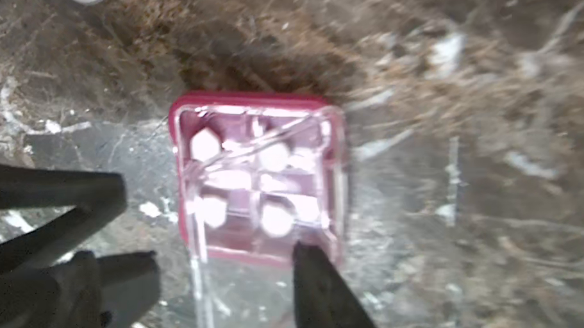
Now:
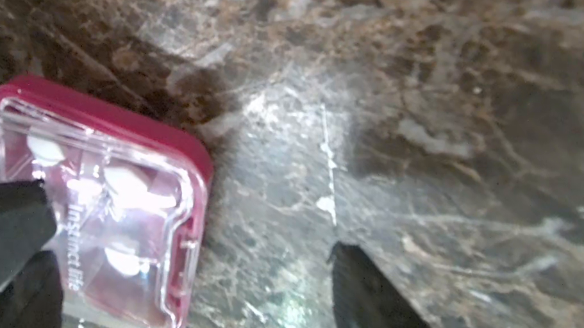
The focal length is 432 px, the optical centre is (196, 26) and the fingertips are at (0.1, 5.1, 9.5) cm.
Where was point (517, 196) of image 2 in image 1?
out of view
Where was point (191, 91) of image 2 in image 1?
[354, 122]
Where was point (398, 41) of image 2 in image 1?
[513, 98]
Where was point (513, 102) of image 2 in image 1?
out of view
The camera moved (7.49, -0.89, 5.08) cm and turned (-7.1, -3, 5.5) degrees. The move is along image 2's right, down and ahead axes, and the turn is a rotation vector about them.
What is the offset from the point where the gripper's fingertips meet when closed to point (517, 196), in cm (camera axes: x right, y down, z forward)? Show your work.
Same point in image 1: out of view, so can't triangulate
Depth by eye: about 9.7 cm
Right of the camera: about 7.2 cm
Down from the camera: about 3.6 cm
Offset = (right, down, depth) - fingertips = (7.2, 3.6, 9.7) - (0.1, 5.1, 9.5) = (7.1, -1.5, 0.2) cm
Between the fingers? no
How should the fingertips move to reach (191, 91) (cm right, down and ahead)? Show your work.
Same point in image 1: (354, 122)
Lens distortion: small
Corrected for the turn = (354, 122) rotated by (7.1, 3, -5.5) degrees = (383, 52)
Shift in x = 383 - 191 = 192 px
Pixels from centre = 383 - 196 = 187 px
Depth = (focal length * move right - pixels from centre * move ahead) / shift = (432 * 7.49 - 187 * 5.08) / 192 = (3235.68 - 949.96) / 192 = 2285.72 / 192 = 11.9 cm
Right of the camera = (x - centre x) * depth / focal length = (191 - 196) * 11.9 / 432 = -0.1 cm
Down from the camera = (y - centre y) * depth / focal length = (91 - 26) * 11.9 / 432 = 1.8 cm
Offset = (right, down, depth) - fingertips = (-0.1, 1.8, 11.9) - (0.1, 5.1, 9.5) = (-0.2, -3.3, 2.4) cm
Between the fingers? no
